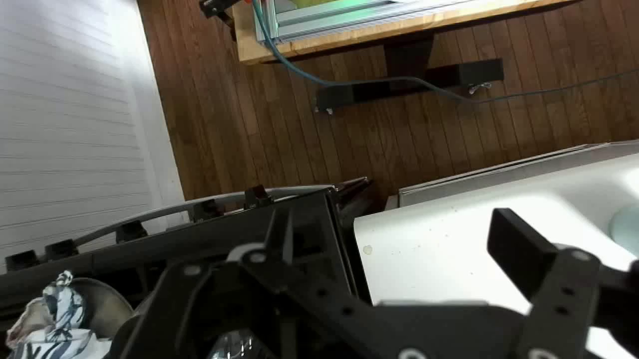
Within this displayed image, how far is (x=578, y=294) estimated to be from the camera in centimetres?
9.1

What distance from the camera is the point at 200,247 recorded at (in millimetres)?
540

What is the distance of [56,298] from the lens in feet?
1.704

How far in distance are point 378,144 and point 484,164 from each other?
0.399m

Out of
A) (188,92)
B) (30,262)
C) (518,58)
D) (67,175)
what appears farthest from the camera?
(188,92)

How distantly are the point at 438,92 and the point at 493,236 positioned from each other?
1.312 meters

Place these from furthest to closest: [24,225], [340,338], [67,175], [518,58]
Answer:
[518,58] > [67,175] > [24,225] > [340,338]

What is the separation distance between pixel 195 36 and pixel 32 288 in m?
1.238

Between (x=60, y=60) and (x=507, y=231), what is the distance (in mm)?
1387

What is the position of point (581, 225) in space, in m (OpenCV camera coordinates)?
(0.312, 0.053, 0.441)

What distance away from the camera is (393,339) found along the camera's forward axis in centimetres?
7.4

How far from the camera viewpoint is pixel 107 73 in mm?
1314

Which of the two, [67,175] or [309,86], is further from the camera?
[309,86]

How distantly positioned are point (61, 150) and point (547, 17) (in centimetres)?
163.3

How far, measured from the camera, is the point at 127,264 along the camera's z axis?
22.51 inches

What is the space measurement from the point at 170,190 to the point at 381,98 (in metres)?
0.916

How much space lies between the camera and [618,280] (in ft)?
0.368

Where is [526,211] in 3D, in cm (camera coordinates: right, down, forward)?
(25.3, 3.7, 45.5)

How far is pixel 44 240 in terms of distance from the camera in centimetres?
96.0

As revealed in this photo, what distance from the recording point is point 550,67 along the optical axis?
1.289 m

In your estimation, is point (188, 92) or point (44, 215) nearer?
point (44, 215)

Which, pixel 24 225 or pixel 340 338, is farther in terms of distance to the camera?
pixel 24 225

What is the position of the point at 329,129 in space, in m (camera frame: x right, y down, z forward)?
(0.027, -0.208, 1.447)
